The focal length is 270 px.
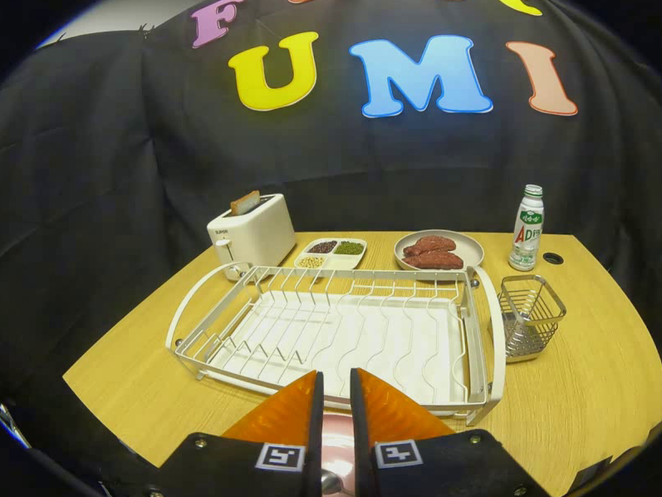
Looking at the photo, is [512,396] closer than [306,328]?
Yes

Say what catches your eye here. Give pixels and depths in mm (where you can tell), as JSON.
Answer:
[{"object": "wooden table", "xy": [595, 388]}, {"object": "white dish rack", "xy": [336, 338], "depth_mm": 383}, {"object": "small white bottle", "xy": [527, 228], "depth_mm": 426}, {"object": "white toaster", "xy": [252, 234], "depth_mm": 548}, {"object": "wire basket", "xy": [531, 314]}, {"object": "small divided dish", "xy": [332, 253], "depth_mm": 652}]

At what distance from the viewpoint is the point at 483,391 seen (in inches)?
7.22

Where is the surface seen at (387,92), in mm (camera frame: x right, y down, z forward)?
(147, -482, 606)

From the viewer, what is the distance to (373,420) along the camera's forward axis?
8.6cm

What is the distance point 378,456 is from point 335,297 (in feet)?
1.41

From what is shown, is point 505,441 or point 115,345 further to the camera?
point 115,345

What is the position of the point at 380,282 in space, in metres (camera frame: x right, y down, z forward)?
(0.094, 0.075, 0.510)

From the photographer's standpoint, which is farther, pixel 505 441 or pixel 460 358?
pixel 460 358

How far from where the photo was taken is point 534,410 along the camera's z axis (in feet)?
0.61

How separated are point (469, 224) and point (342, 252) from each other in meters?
0.39

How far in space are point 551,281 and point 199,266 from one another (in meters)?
0.92

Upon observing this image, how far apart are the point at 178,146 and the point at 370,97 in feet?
2.24

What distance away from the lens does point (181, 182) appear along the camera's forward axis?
0.89 m

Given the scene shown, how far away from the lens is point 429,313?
40.4 cm

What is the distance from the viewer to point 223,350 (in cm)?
38.2

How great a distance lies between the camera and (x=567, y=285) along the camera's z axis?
0.38 m

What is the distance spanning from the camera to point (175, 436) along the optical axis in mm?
216
